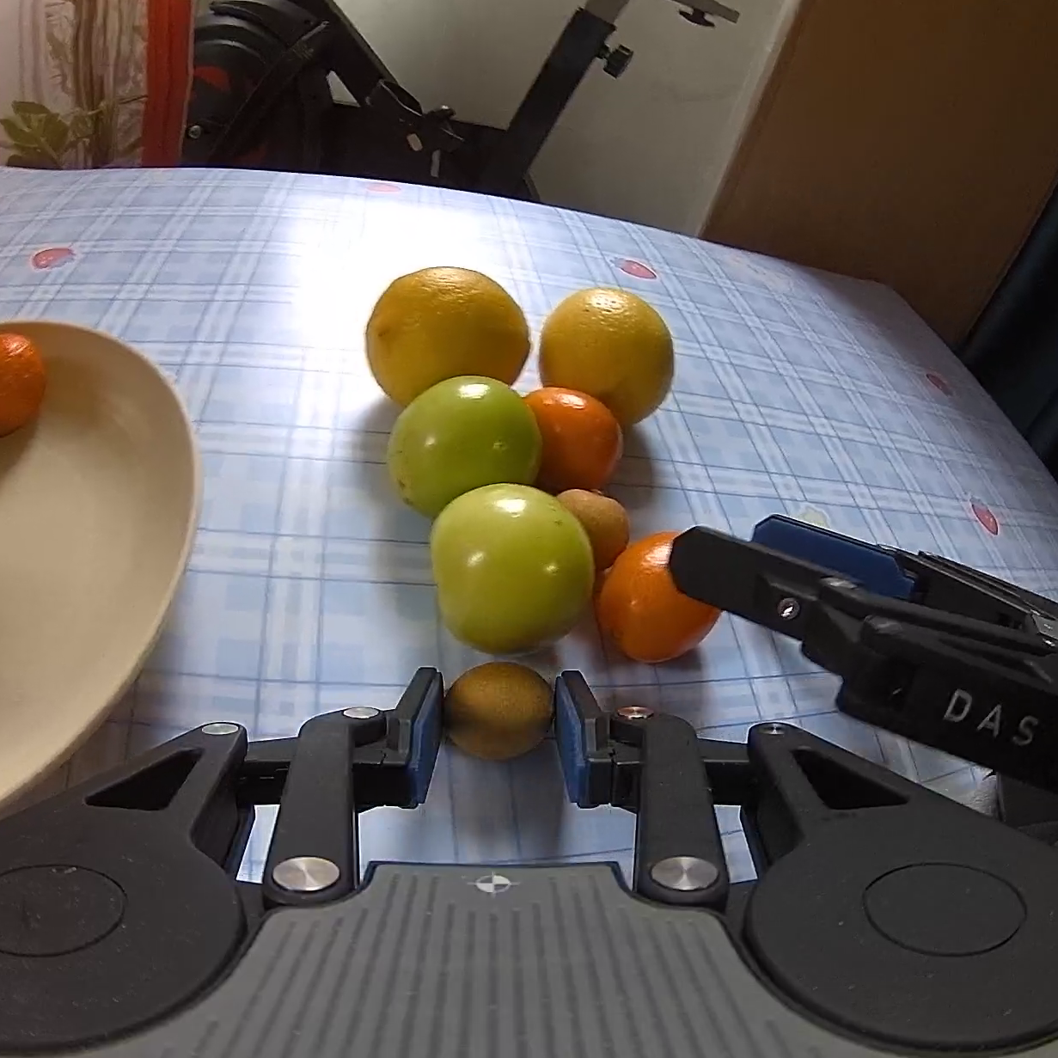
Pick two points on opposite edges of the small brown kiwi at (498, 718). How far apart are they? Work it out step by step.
Physical size ≈ 2.4 cm
Opposite edges: (498, 662), (498, 761)
Apparent size = 761 − 662 = 99 px
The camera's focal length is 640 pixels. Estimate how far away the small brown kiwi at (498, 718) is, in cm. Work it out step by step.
Depth = focal length × physical size / apparent size = 640 × 2.4 / 99 = 15.5 cm
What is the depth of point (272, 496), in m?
0.20
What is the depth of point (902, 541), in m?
0.27
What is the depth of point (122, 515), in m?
0.17
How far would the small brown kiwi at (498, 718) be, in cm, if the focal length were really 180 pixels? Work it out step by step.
Depth = focal length × physical size / apparent size = 180 × 2.4 / 99 = 4.4 cm
